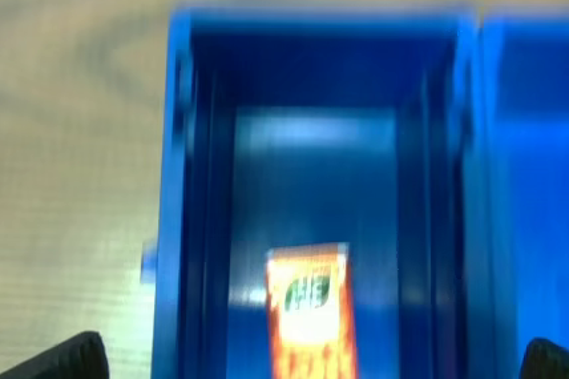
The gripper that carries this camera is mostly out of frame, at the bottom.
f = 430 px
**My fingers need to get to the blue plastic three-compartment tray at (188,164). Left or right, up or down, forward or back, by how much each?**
4.0 cm left, 2.6 cm up and 5.3 cm forward, gripper frame.

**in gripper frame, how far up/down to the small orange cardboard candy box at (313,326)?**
The TCP, moving up or down in the gripper's own frame to center on the small orange cardboard candy box at (313,326), needs to go 3.4 cm down.

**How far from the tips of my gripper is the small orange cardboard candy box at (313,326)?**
6.0 cm in a straight line.

